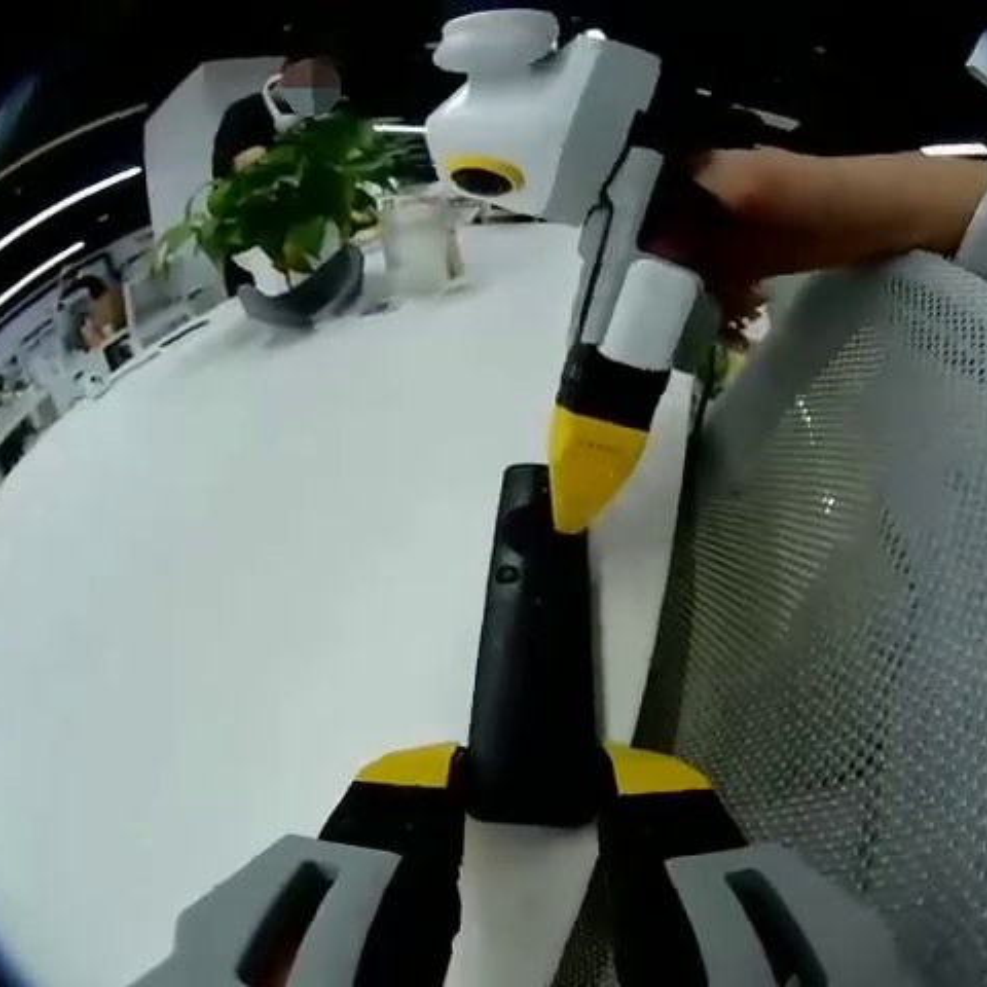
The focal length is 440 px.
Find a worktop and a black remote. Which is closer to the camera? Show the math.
Worktop: pixel (206, 617), depth ≈ 16.6 cm
Black remote: pixel (531, 659), depth ≈ 13.5 cm
Comparison: 13.5 < 16.6
Closer: black remote
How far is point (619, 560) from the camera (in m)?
0.184
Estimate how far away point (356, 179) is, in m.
0.412
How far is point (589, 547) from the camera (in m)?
0.189
